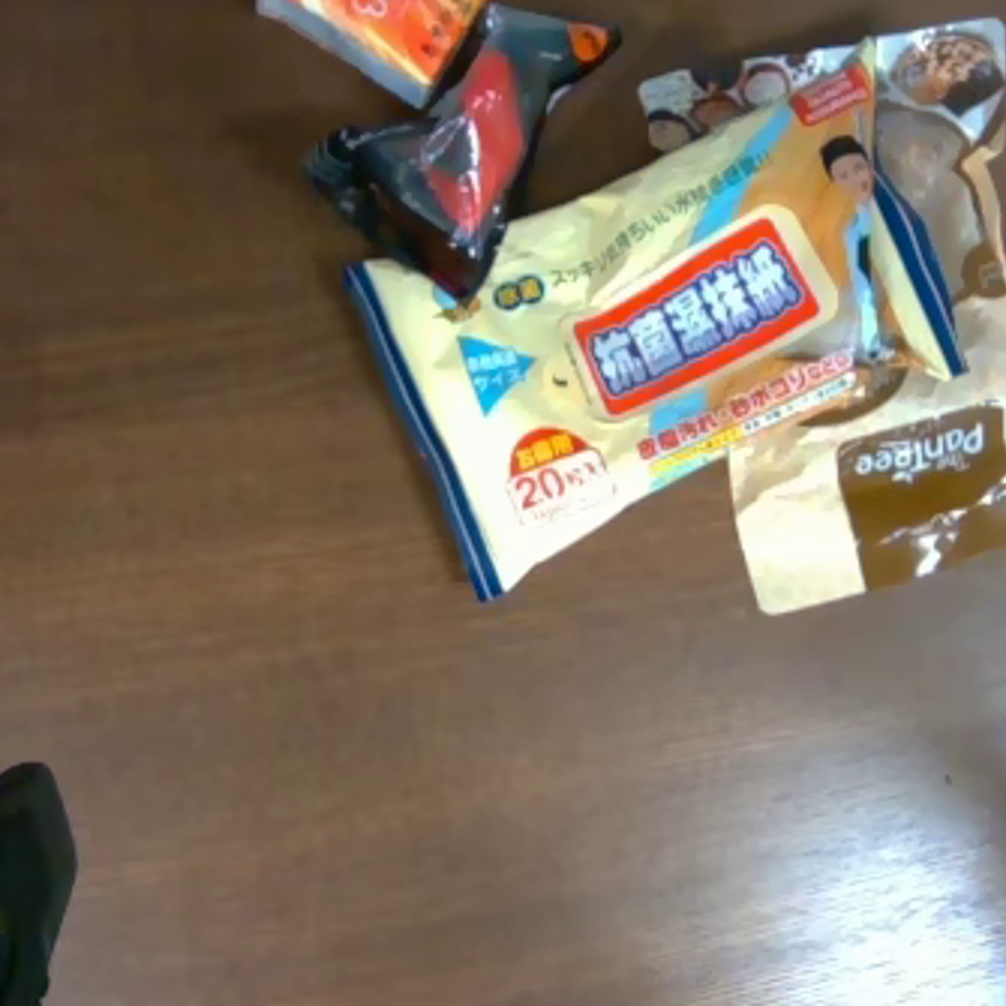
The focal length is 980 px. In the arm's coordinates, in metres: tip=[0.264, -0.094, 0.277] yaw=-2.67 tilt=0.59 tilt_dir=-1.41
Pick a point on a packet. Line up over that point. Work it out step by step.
Packet: at (668, 328)
Spot straight below the gripper: (398, 626)
Error right in the picture: about 0.092 m
Error up in the picture: about 0.112 m
Picture right, in the arm's axes = (cos(yaw), sin(yaw)) = (cos(-2.67), sin(-2.67)) = (-0.891, -0.454)
Picture up, in the arm's axes = (-sin(yaw), cos(yaw)) = (0.454, -0.891)
Move = error right * picture right + error up * picture up = 0.092 * (-0.891, -0.454) + 0.112 * (0.454, -0.891) = (-0.031, -0.142) m
Target = tip + move = (0.264, -0.094) + (-0.031, -0.142) = (0.233, -0.236) m
Length of the move = sqrt((-0.031)^2 + (-0.142)^2) = 0.145 m
Lined up already (within 0.02 m)? 0.145 >= 0.02, so no
